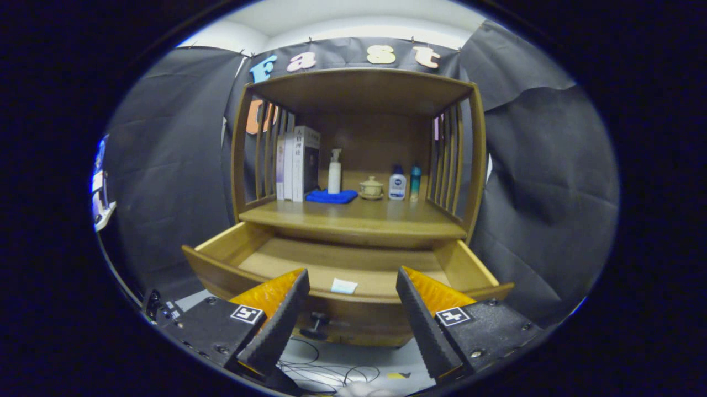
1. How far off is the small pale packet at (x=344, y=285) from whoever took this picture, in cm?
30.9
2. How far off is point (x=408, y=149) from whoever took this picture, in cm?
62.8
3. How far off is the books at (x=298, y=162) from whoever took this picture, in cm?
51.3
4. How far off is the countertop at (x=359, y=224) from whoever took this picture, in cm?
37.0
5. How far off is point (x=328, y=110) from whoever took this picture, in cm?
56.3
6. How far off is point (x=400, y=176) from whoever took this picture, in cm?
62.0
